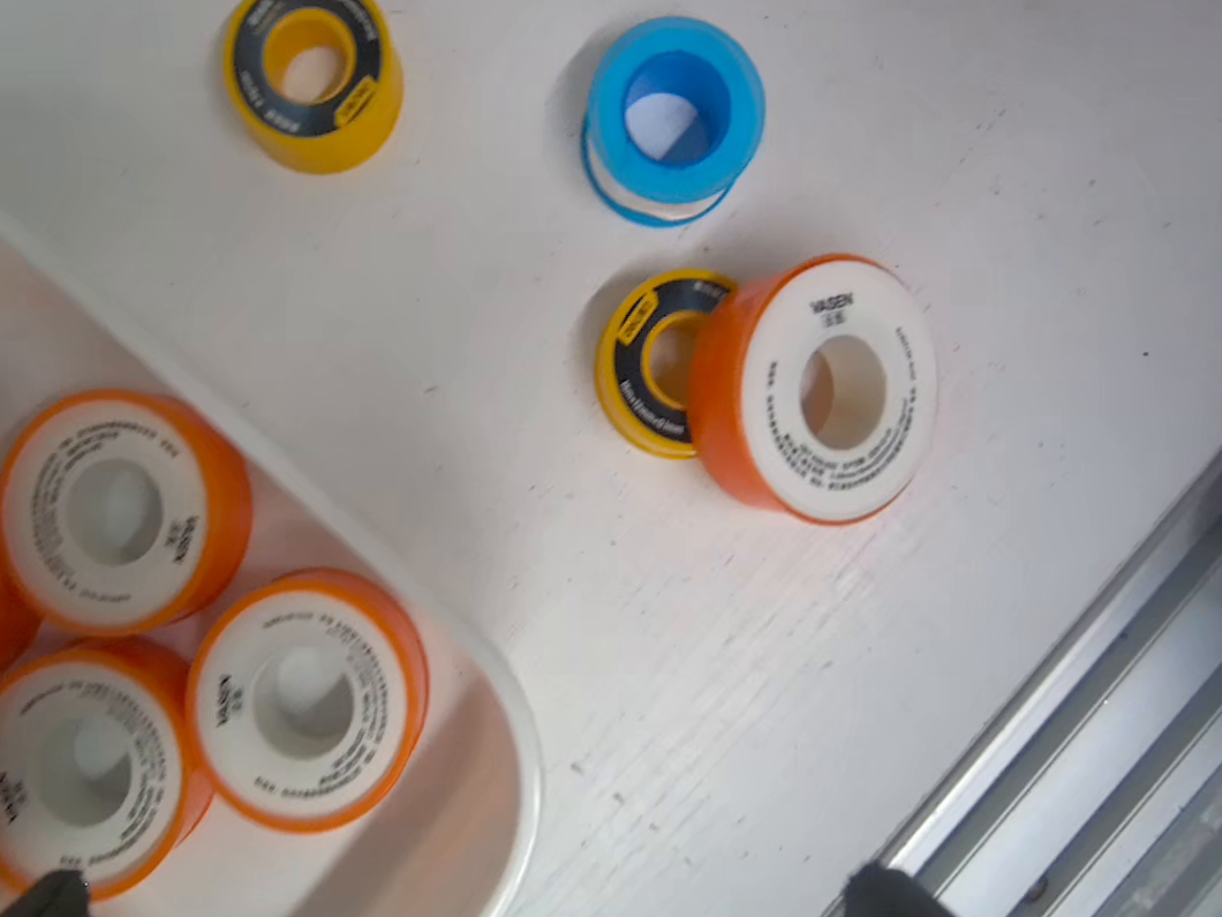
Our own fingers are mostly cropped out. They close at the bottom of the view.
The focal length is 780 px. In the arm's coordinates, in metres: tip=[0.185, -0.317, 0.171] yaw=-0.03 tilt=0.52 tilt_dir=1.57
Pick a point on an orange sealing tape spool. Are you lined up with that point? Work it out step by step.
Orange sealing tape spool: pixel (311, 670)
Going straight down, the gripper lands at: (503, 712)
Offset right in the picture ≈ -0.063 m
Offset up in the picture ≈ -0.001 m
Picture right, in the arm's axes = (cos(yaw), sin(yaw)) = (cos(-0.03), sin(-0.03)) = (1.000, -0.030)
Picture up, in the arm's axes = (-sin(yaw), cos(yaw)) = (0.030, 1.000)
Move = offset right · picture right + offset up · picture up = -0.063 · (1.000, -0.030) + (-0.001) · (0.030, 1.000) = (-0.063, 0.001) m
Target = tip + move = (0.185, -0.317) + (-0.063, 0.001) = (0.122, -0.316) m
Length of the move = √((-0.063)² + 0.001²) = 0.063 m
Lined up (within 0.02 m)? 0.063 ≥ 0.02, so no
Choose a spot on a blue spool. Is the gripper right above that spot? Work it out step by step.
Blue spool: pixel (680, 60)
Going straight down, the gripper lands at: (503, 712)
Offset right in the picture ≈ 0.056 m
Offset up in the picture ≈ 0.177 m
Picture right, in the arm's axes = (cos(yaw), sin(yaw)) = (cos(-0.03), sin(-0.03)) = (1.000, -0.030)
Picture up, in the arm's axes = (-sin(yaw), cos(yaw)) = (0.030, 1.000)
Move = offset right · picture right + offset up · picture up = 0.056 · (1.000, -0.030) + 0.177 · (0.030, 1.000) = (0.061, 0.175) m
Target = tip + move = (0.185, -0.317) + (0.061, 0.175) = (0.246, -0.142) m
Length of the move = √(0.061² + 0.175²) = 0.185 m
Lined up (within 0.02 m)? 0.185 ≥ 0.02, so no
